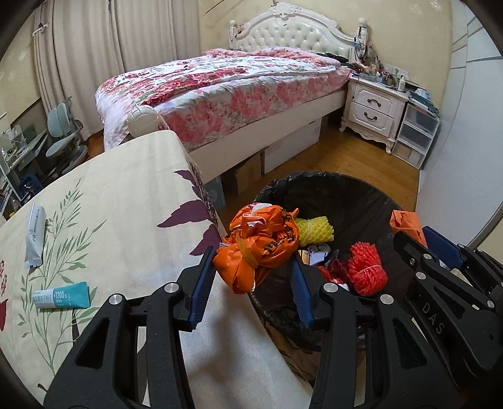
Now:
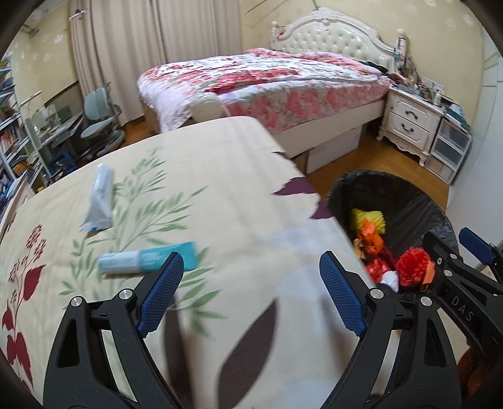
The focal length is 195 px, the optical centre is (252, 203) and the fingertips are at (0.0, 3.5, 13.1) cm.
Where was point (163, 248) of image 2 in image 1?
[67, 287]
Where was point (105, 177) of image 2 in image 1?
[35, 216]
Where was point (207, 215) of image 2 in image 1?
[100, 253]
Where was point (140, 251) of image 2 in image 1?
[54, 290]
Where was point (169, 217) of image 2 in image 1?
[75, 255]
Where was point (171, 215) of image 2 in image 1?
[77, 253]
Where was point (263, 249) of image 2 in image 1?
[137, 291]
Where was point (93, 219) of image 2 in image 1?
[29, 258]
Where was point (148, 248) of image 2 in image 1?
[60, 286]
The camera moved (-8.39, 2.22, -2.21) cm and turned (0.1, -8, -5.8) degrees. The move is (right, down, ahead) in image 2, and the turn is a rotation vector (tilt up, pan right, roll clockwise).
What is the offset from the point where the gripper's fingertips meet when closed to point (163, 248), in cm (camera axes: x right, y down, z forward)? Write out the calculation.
Same point in image 1: (67, 287)
Lens distortion: too large to triangulate
Depth ≈ 14.4 cm
Right of the camera ≈ -7.2 cm
Down from the camera ≈ 3.6 cm
From the fingertips = (right, down, depth) - fingertips = (-7.2, 3.6, 14.4) - (0.0, 3.5, 13.1) = (-7.2, 0.1, 1.3) cm
Is that point where the fingertips would close? no
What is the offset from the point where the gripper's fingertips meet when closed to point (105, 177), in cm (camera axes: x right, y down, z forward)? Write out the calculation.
Same point in image 1: (35, 216)
Lens distortion: too large to triangulate
Depth ≈ 19.2 cm
Right of the camera ≈ -18.5 cm
Down from the camera ≈ -3.2 cm
From the fingertips = (right, down, depth) - fingertips = (-18.5, -3.2, 19.2) - (0.0, 3.5, 13.1) = (-18.5, -6.7, 6.1) cm
Is that point where the fingertips would close? no
